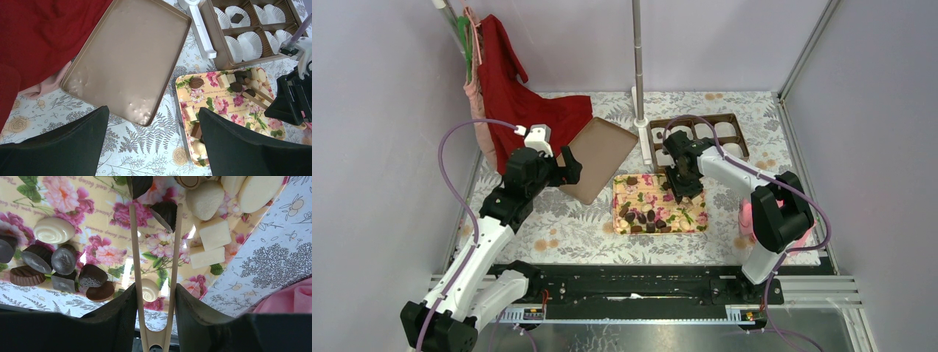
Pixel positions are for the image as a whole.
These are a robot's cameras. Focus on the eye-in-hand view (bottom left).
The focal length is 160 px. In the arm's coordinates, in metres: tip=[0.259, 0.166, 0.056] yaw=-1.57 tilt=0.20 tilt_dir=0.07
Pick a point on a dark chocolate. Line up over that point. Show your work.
Dark chocolate: at (166, 212)
Where the gripper would land: (157, 255)
Error right in the picture ≈ 0.009 m
Error up in the picture ≈ 0.059 m
Picture right, in the arm's axes = (cos(yaw), sin(yaw)) = (cos(-1.57), sin(-1.57)) = (0.001, -1.000)
Picture up, in the arm's axes = (-sin(yaw), cos(yaw)) = (1.000, 0.001)
Move = error right × picture right + error up × picture up = 0.009 × (0.001, -1.000) + 0.059 × (1.000, 0.001) = (0.059, -0.009) m
Target = tip + move = (0.259, 0.166) + (0.059, -0.009) = (0.318, 0.157) m
Distance to move = √(0.059² + (-0.009)²) = 0.060 m
Lined up before moving (within 0.02 m)? 0.060 ≥ 0.02, so no
